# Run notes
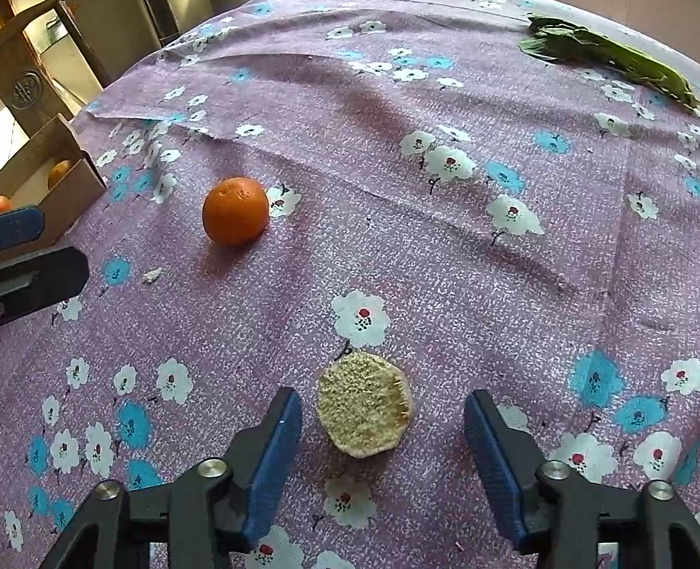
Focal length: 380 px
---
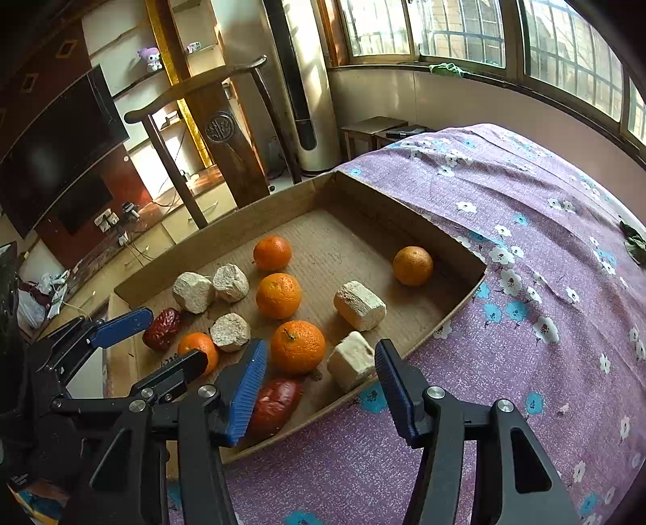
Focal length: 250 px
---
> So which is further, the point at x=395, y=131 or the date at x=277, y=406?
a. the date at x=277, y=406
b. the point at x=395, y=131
b
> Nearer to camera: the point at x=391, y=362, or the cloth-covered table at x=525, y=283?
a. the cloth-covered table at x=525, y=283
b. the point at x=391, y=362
b
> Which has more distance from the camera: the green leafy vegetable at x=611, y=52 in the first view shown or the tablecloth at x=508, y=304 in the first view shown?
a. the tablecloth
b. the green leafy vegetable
b
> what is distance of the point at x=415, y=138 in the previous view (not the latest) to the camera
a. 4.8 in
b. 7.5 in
b
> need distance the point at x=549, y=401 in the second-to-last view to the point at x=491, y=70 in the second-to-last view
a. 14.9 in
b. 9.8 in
b
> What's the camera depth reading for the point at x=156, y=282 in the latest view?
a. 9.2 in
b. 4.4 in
a
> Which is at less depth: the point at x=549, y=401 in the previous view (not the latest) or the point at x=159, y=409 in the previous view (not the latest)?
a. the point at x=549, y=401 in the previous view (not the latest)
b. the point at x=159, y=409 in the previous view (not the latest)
a
